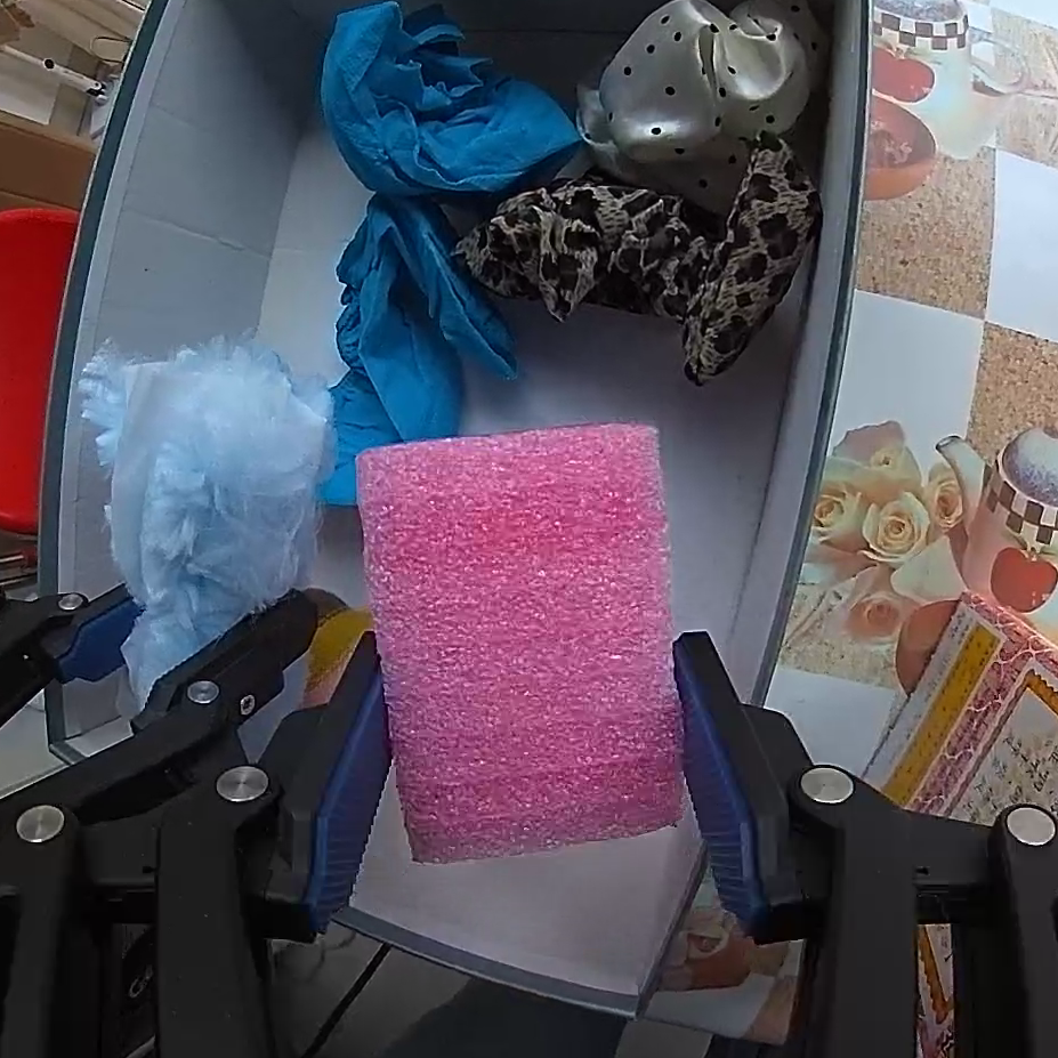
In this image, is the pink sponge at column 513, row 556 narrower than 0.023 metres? No
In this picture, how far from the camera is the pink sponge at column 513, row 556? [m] 0.111 metres
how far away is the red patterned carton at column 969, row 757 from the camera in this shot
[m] 0.143 metres
